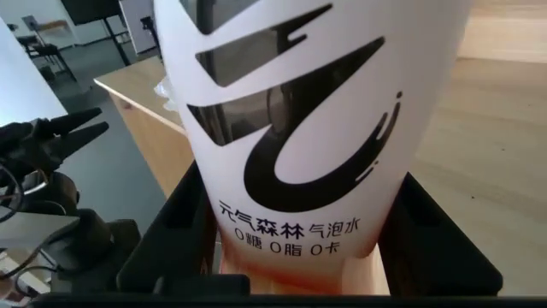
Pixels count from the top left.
Operator: Give me the direct distance from point (496, 191) to point (332, 188).
A) 0.22 m
B) 0.44 m
C) 0.62 m
D) 0.31 m
Robot: D
Operator: what depth is the bottle at (299, 128) at
A) 0.06 m
B) 0.09 m
C) 0.14 m
Robot: A
Operator: Could you estimate how far point (314, 211) is from the camera?
A) 0.11 m
B) 0.07 m
C) 0.18 m
D) 0.29 m
Robot: B
Operator: is point (487, 241) nearer to camera compared to point (496, 191)
A) No
B) Yes
Robot: B
Operator: Estimate the camera's range to point (332, 188).
A) 0.07 m
B) 0.10 m
Robot: A
